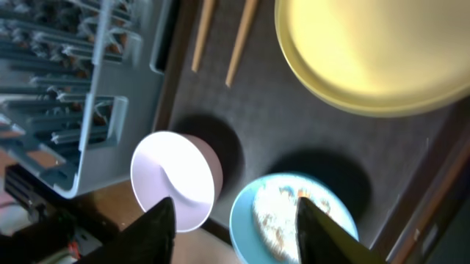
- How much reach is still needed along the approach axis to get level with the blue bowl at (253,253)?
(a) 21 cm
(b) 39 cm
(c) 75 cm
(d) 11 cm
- d
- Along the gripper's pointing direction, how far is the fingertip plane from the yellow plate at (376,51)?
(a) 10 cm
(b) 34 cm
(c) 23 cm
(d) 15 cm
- d
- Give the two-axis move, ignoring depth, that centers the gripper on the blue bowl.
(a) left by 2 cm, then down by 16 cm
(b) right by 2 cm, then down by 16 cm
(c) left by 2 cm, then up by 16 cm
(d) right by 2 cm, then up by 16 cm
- b
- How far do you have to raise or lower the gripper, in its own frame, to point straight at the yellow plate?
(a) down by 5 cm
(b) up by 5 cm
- b
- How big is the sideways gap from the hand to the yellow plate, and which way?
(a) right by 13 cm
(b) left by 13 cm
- a
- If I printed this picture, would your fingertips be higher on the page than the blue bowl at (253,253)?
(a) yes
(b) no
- a
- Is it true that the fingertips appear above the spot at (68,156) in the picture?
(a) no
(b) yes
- a
